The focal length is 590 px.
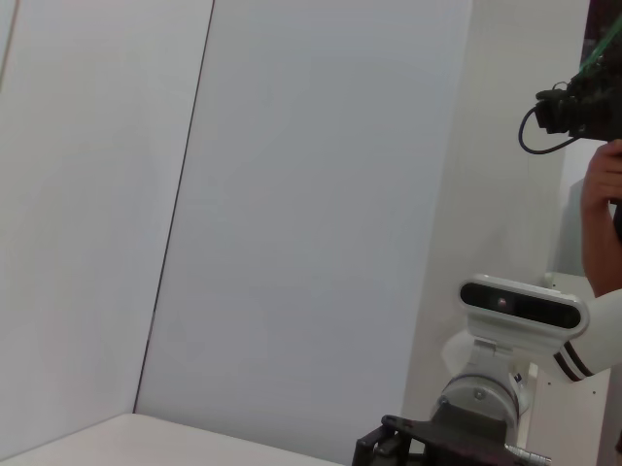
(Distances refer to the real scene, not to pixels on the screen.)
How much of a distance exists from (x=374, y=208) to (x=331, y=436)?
0.325m

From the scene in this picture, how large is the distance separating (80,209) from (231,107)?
0.968 feet

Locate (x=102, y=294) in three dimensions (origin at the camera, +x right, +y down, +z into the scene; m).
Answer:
(-0.244, 0.072, 0.719)

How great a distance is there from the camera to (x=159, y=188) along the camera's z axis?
811 mm

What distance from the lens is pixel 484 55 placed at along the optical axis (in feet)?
4.224

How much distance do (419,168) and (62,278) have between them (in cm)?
47.9

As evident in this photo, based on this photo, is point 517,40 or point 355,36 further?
point 517,40

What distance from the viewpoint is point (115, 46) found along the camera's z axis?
2.132ft

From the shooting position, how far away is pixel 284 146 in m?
0.844

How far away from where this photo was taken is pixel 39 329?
615 millimetres

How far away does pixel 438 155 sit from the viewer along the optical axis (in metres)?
0.823

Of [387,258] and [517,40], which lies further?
[517,40]

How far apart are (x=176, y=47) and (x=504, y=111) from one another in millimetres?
813

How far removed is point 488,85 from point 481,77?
0.026 metres

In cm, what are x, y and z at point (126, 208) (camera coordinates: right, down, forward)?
(-22.1, -3.4, 73.8)

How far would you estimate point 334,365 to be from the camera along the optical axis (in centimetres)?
83.1

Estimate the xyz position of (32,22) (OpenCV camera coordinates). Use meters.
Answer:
(-0.237, -0.186, 0.522)

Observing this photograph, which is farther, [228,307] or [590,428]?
[590,428]

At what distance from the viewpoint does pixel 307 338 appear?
32.88 inches

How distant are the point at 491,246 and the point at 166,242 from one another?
74.0 cm

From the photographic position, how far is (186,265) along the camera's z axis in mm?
856
